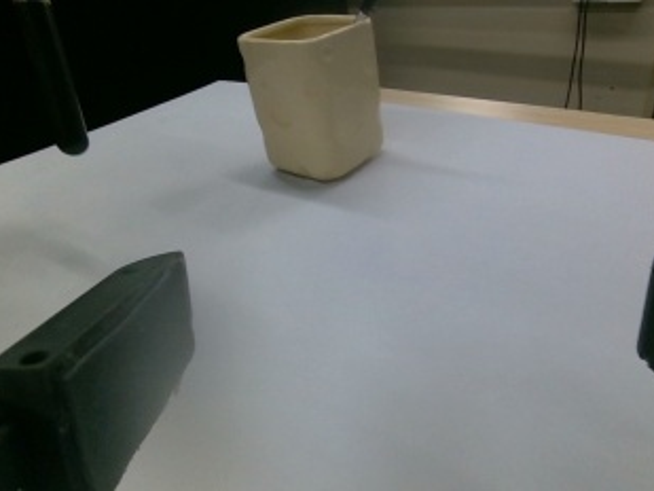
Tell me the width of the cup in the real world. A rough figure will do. 10 cm.
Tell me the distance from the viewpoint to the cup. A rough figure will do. 32 cm.
